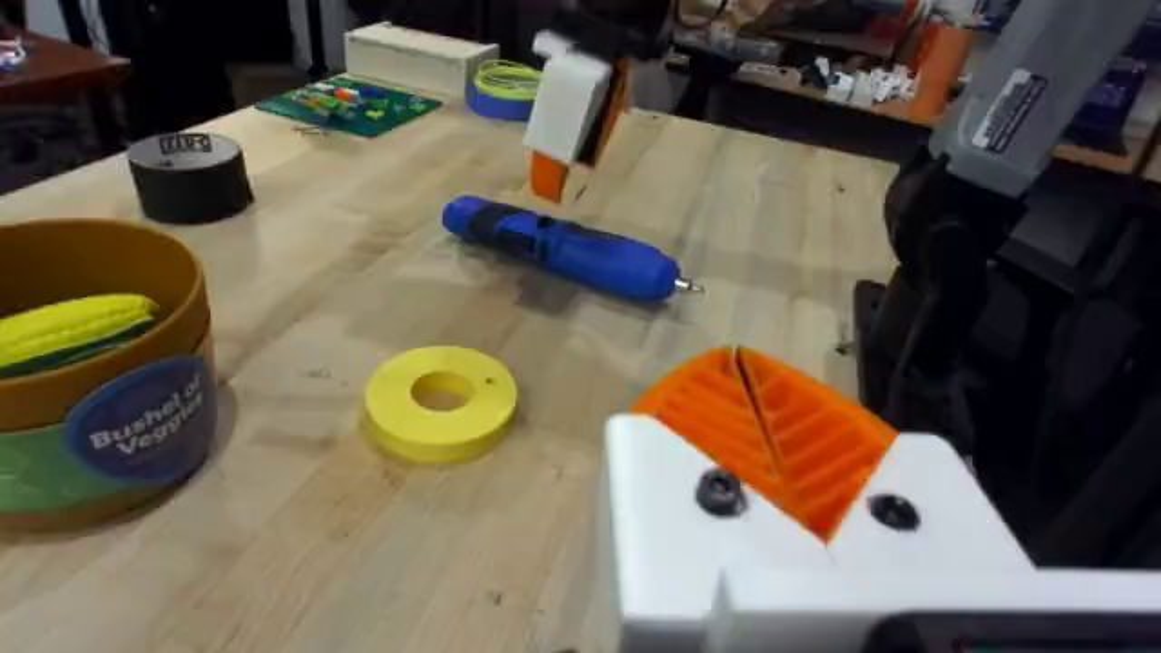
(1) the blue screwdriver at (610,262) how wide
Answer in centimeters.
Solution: It's about 4.2 cm across.
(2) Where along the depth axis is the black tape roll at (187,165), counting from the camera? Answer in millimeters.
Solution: I'd say 534 mm.
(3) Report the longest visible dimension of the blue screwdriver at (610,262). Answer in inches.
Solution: Maybe 8.9 in.
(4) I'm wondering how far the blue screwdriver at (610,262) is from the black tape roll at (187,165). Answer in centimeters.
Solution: About 35.1 cm, straight-line.
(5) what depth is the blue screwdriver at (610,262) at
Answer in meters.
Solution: Roughly 0.507 m.
